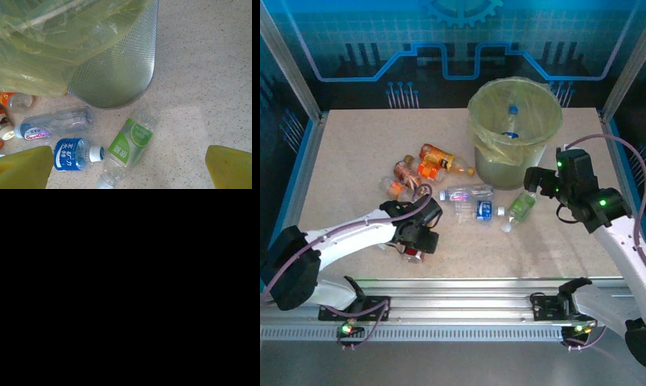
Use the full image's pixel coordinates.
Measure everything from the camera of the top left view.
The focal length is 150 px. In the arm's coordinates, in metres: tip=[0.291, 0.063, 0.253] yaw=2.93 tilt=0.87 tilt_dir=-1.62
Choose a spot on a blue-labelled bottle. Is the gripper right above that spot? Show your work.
Blue-labelled bottle: at (73, 154)
Where the gripper would land: (150, 158)
Gap right in the image ≈ -0.139 m
Gap up in the image ≈ 0.007 m
Image right, in the arm's axes = (cos(yaw), sin(yaw)) = (cos(2.93), sin(2.93)) = (-0.978, 0.210)
Image up, in the arm's axes = (-sin(yaw), cos(yaw)) = (-0.210, -0.978)
Move = gap right × image right + gap up × image up = -0.139 × (-0.978, 0.210) + 0.007 × (-0.210, -0.978) = (0.134, -0.036) m
Target = tip + move = (0.291, 0.063) + (0.134, -0.036) = (0.425, 0.027) m
Distance to move = √(0.134² + (-0.036)²) = 0.139 m
Lined up (within 0.02 m)? 0.139 ≥ 0.02, so no
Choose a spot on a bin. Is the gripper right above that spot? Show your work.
Bin: at (118, 78)
Where the gripper would land: (150, 158)
Gap right in the image ≈ -0.031 m
Gap up in the image ≈ 0.105 m
Image right, in the arm's axes = (cos(yaw), sin(yaw)) = (cos(2.93), sin(2.93)) = (-0.978, 0.210)
Image up, in the arm's axes = (-sin(yaw), cos(yaw)) = (-0.210, -0.978)
Move = gap right × image right + gap up × image up = -0.031 × (-0.978, 0.210) + 0.105 × (-0.210, -0.978) = (0.008, -0.109) m
Target = tip + move = (0.291, 0.063) + (0.008, -0.109) = (0.299, -0.046) m
Distance to move = √(0.008² + (-0.109)²) = 0.109 m
Lined up (within 0.02 m)? 0.109 ≥ 0.02, so no
